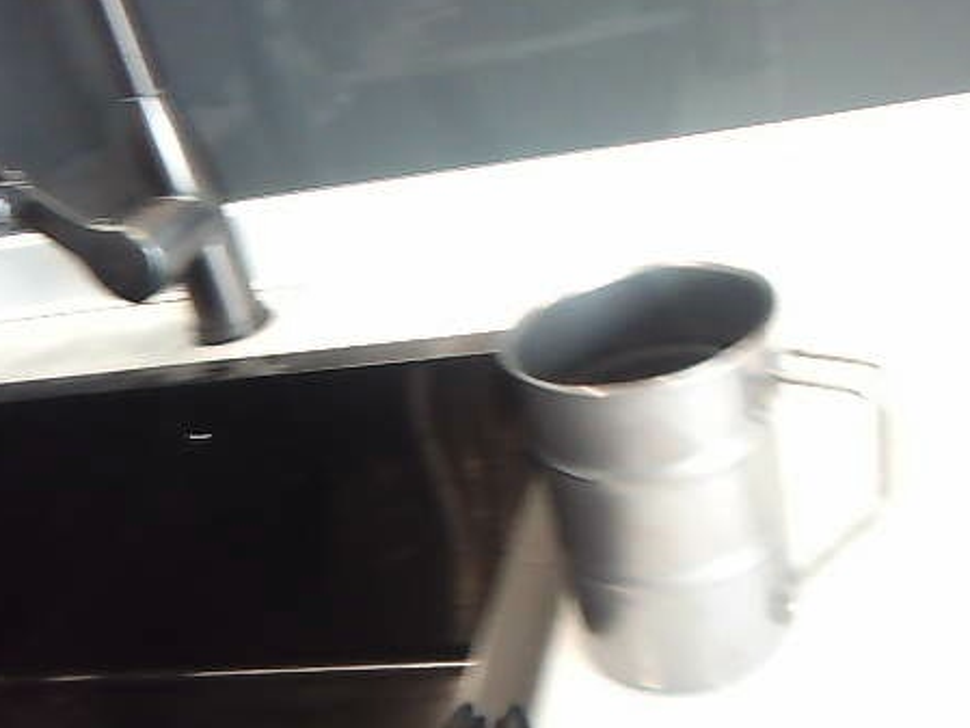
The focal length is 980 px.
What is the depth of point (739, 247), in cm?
56.0
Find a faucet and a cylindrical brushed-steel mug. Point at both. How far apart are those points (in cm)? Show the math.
Faucet: at (178, 238), depth ≈ 52.5 cm
Cylindrical brushed-steel mug: at (664, 580), depth ≈ 26.1 cm
Gap in the image plane ≈ 26.9 cm
Depth gap = 52.5 − 26.1 = 26.4 cm
Straight-line distance = √(gap in the image plane² + depth gap²) = √(26.9² + 26.4²) = 37.7 cm
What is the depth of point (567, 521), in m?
0.269
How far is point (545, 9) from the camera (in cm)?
55.4
